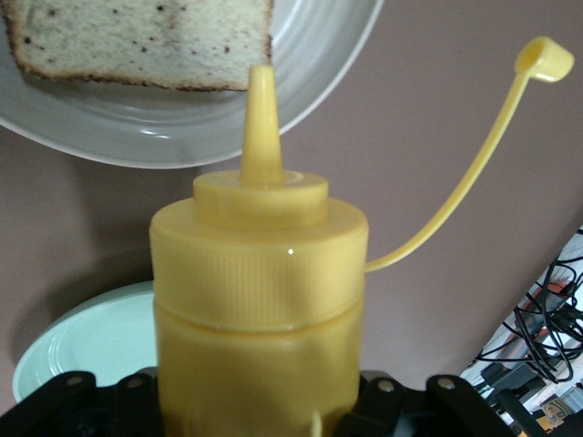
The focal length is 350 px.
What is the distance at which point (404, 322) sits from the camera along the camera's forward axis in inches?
17.34

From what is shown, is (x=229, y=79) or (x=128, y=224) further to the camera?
(x=128, y=224)

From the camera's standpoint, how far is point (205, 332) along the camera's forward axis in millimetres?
79

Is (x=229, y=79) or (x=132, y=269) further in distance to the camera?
(x=132, y=269)

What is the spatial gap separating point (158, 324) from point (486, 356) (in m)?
0.713

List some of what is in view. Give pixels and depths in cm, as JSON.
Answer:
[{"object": "bread", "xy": [138, 41], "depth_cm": 14.8}, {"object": "bottle", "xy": [260, 274], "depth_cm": 7.3}]

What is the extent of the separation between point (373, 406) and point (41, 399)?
0.091 meters

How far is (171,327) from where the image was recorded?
0.273 feet

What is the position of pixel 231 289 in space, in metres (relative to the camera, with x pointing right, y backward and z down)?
(-0.013, -0.074, 0.014)

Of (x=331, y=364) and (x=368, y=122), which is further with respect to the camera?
(x=368, y=122)

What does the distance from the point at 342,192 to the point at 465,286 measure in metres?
0.267

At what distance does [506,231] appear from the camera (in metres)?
0.389

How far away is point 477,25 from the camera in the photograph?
0.217 m

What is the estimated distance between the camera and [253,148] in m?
0.087

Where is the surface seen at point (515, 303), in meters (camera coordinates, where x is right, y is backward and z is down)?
(0.337, -0.532, 0.127)

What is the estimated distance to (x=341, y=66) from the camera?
177 mm

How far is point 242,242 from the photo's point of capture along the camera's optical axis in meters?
0.073

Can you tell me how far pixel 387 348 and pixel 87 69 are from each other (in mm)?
451
